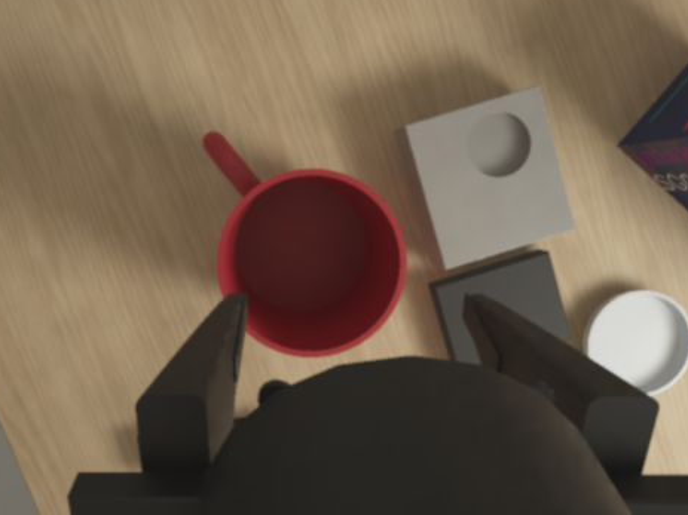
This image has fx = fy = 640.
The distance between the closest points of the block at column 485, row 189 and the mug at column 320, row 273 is 2.6 cm.
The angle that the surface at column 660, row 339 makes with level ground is 0 degrees.
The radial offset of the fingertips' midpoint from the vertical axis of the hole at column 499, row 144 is 10.2 cm.
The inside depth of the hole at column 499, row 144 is 0.5 cm.
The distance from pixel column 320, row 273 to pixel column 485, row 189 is 9.1 cm.
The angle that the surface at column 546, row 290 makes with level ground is 0 degrees.
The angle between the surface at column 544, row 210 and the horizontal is 0 degrees.
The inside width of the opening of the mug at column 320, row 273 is 6.9 cm.
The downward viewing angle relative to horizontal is 81 degrees.
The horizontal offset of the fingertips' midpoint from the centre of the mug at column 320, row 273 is 0.4 cm.
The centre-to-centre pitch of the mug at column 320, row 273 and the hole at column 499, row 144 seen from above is 10.6 cm.
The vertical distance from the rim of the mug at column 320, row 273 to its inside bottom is 7.7 cm.
